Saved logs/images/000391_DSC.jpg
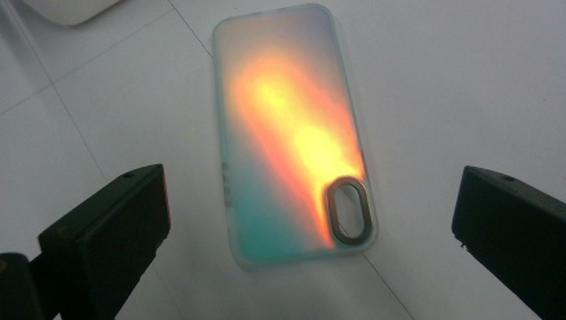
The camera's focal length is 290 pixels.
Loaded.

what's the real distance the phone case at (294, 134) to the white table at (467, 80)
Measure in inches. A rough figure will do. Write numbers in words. Four inches
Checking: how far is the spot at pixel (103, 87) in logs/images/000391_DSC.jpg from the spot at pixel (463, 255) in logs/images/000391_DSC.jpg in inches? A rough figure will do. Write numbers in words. Nine inches
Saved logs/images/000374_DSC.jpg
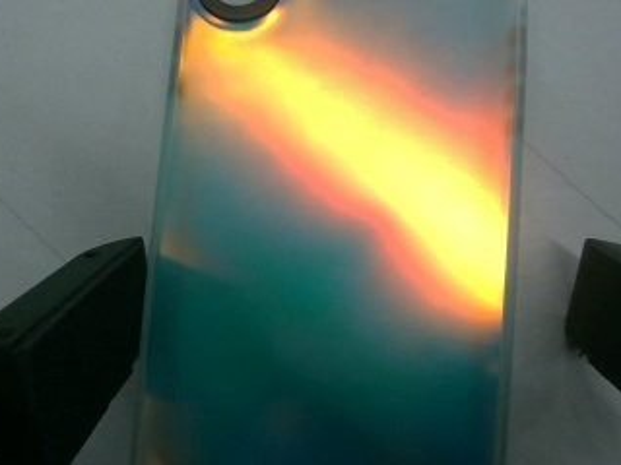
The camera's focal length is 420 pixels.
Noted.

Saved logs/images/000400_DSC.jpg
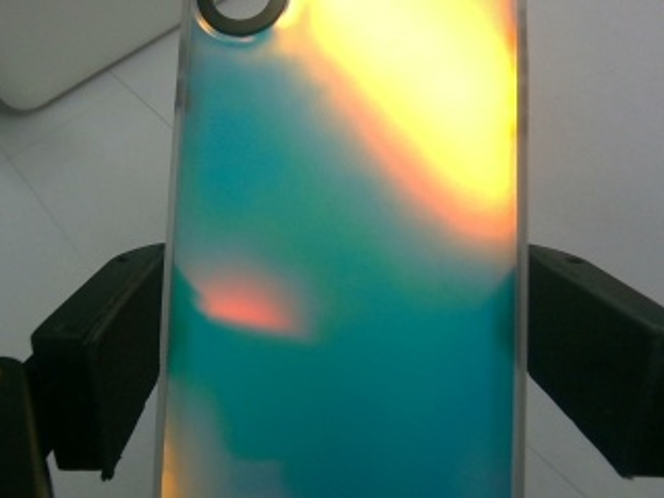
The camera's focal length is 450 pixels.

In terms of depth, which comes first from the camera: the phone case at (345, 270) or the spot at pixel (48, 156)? The phone case at (345, 270)
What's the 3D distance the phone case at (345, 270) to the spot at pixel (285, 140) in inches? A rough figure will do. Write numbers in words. One inch
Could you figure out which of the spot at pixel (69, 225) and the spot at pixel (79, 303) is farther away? The spot at pixel (69, 225)
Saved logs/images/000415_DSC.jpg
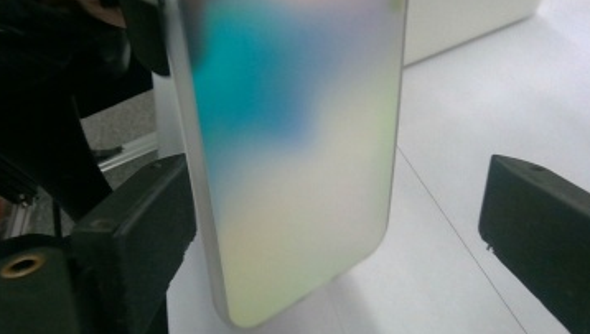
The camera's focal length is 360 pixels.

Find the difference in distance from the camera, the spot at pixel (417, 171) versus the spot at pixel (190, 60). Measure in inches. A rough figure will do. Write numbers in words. Seven inches
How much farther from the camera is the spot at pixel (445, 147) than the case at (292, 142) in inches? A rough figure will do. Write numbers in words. Seven inches
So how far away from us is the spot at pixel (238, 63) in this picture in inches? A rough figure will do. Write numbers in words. Four inches
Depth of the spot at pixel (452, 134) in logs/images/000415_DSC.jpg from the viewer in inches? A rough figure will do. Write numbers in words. Eleven inches
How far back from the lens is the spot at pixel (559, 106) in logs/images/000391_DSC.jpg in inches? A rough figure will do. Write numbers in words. Six inches
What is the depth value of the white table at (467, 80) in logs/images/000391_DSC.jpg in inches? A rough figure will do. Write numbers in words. Seven inches
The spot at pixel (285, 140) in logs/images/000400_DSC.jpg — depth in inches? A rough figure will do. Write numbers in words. Three inches
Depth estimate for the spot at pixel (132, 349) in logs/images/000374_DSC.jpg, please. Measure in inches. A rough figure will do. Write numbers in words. Three inches
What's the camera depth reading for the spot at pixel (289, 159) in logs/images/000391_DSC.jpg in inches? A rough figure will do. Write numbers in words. Six inches
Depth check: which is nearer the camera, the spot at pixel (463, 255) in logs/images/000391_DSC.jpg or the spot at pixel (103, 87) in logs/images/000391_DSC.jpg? The spot at pixel (463, 255) in logs/images/000391_DSC.jpg
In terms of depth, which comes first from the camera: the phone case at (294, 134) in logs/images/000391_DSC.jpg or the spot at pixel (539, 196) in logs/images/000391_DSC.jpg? The spot at pixel (539, 196) in logs/images/000391_DSC.jpg
